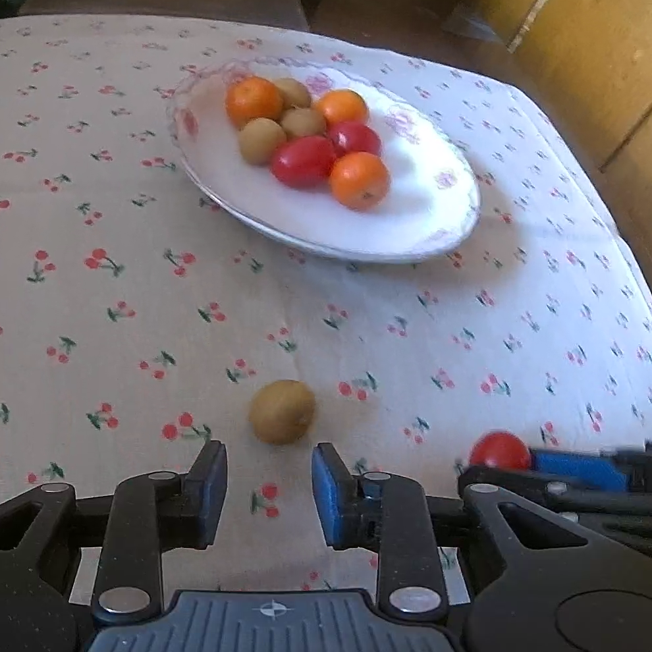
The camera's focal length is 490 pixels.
[INFO] the white flowered plate depth value: 27.6cm
[INFO] gripper opening for the round brown fruit at pixel 282,407: 2.6cm
[INFO] far object the round brown fruit at pixel 282,407 vs the kiwi at pixel 261,137: the kiwi
